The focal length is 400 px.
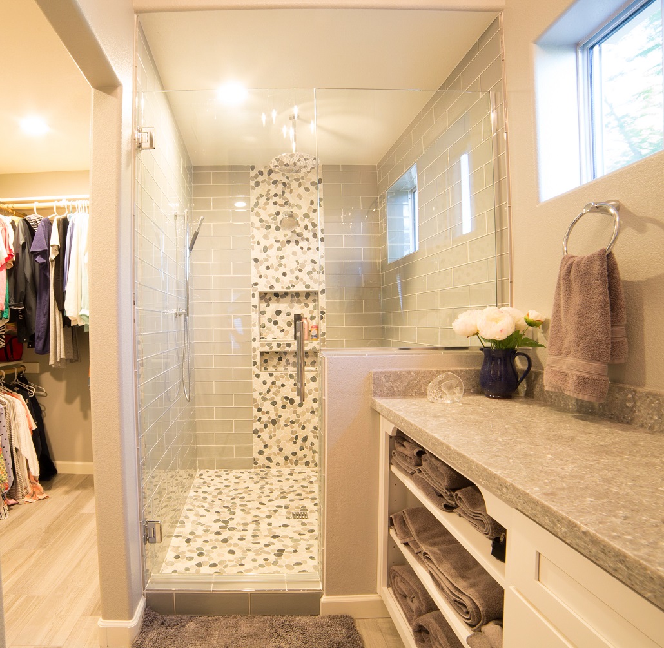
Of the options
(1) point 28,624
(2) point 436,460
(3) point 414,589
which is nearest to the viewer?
(2) point 436,460

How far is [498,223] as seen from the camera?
1.76 m

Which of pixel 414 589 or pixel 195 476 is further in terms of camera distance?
pixel 195 476

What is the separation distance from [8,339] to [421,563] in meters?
3.40

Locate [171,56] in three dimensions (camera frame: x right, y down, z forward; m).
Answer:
(-0.77, -1.30, 1.94)

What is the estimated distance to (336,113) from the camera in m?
1.81

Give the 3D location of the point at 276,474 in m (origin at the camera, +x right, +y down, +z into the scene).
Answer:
(-0.32, 0.87, 2.32)

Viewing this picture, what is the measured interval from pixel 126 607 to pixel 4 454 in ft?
5.77

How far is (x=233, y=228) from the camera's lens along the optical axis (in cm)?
202

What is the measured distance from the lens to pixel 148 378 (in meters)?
1.76

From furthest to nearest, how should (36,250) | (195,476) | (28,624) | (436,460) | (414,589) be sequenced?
(36,250) > (195,476) > (28,624) > (414,589) > (436,460)

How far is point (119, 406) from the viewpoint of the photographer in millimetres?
1501

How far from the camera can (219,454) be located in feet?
7.22

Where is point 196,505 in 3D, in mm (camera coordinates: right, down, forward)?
(-749, 1002, 2215)

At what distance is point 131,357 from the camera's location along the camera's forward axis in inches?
62.8

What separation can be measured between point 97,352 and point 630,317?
5.81ft

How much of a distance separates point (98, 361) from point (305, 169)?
1192 millimetres

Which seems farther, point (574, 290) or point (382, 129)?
point (382, 129)

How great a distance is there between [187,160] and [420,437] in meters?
1.75

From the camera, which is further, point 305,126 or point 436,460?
point 305,126

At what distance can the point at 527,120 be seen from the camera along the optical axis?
5.17ft

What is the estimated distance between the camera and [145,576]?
1664mm

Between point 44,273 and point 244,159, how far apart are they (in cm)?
184
